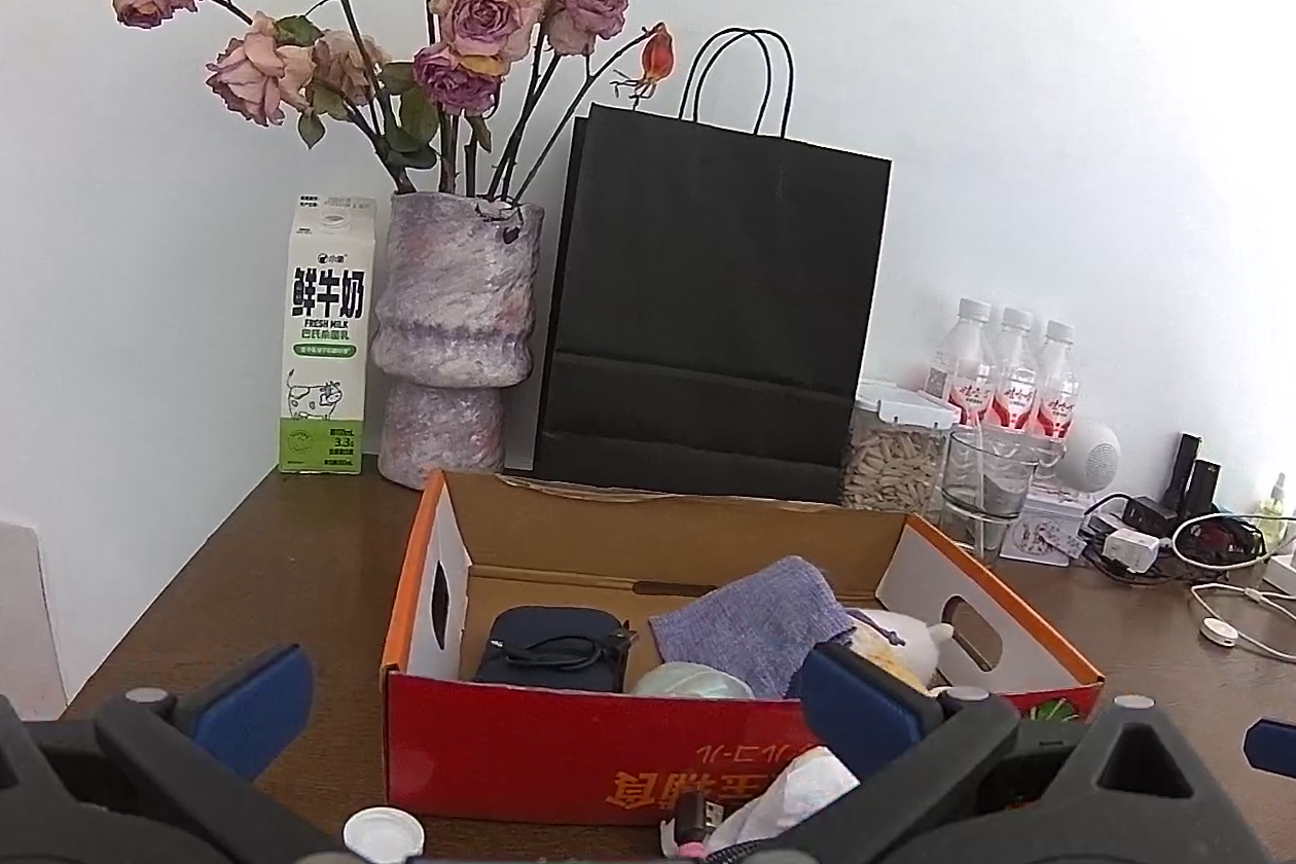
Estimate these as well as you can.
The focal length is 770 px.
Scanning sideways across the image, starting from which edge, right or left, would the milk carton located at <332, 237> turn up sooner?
left

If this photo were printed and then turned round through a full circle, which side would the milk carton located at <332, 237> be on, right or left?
left

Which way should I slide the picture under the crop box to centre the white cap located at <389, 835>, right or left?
right

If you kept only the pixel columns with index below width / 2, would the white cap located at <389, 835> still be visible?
yes

